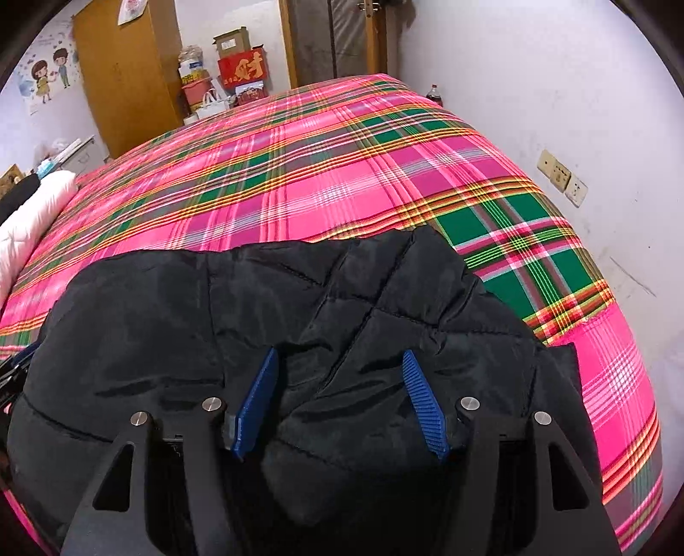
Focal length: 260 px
- Is point (x=440, y=443) farther from the camera than point (x=306, y=361), or is it the other way around? Reply in plain English.
- Point (x=306, y=361), it's more distant.
- Is point (x=327, y=76) farther from the camera than point (x=420, y=75), or is it the other way around? Reply in plain English.
- Point (x=327, y=76), it's more distant.
- Is point (x=381, y=347) farther from the camera than point (x=167, y=193), or is it the other way around? Reply in plain English.
- Point (x=167, y=193), it's more distant.
- For this image, determine the depth of point (x=308, y=293). Reply in plain English.
- It's roughly 15.4 cm from the lens.
